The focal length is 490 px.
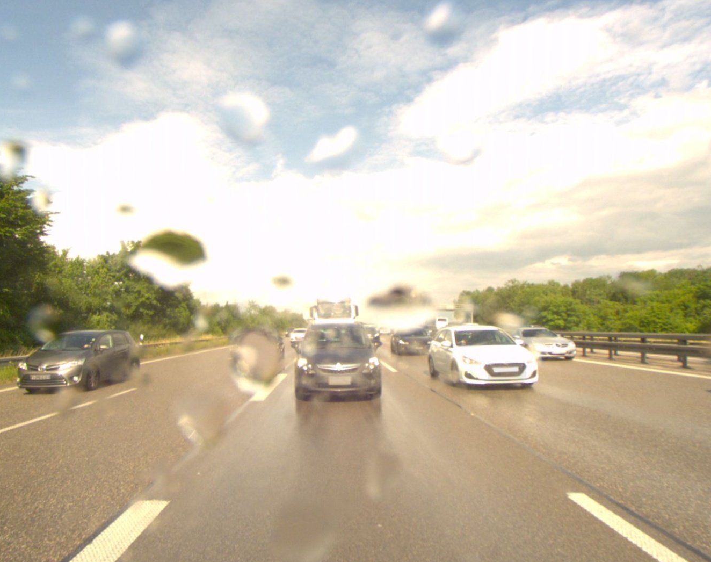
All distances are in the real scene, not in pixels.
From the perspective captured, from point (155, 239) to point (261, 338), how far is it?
2007 centimetres

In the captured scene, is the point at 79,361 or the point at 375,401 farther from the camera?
the point at 79,361

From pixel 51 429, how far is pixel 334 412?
507cm

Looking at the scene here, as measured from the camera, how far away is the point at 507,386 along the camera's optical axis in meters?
12.2

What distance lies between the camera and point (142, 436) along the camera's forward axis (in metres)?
7.09

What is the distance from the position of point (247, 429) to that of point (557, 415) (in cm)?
529

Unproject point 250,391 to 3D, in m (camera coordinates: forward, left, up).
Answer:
(12.08, 2.75, -2.86)

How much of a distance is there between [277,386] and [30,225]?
13.5 meters

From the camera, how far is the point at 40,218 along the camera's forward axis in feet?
62.2

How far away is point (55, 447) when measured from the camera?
6.38 metres

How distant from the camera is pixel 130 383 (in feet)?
46.9

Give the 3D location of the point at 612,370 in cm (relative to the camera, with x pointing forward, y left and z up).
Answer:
(1598, -785, -287)

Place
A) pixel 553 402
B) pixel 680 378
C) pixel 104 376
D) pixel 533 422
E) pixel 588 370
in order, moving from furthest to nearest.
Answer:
pixel 588 370, pixel 680 378, pixel 104 376, pixel 553 402, pixel 533 422

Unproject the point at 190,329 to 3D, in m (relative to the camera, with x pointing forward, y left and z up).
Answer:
(46.50, 16.54, -4.80)

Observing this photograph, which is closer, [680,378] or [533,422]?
[533,422]

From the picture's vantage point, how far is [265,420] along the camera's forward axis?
8271 millimetres

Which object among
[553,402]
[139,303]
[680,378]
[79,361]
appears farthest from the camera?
[139,303]

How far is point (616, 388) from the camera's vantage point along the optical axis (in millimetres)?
11977

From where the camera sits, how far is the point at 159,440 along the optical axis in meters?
6.94

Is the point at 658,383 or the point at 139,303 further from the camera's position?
the point at 139,303

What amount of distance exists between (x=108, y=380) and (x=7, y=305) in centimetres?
1149

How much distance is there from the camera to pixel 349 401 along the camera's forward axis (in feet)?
34.2

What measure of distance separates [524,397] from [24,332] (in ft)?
69.8
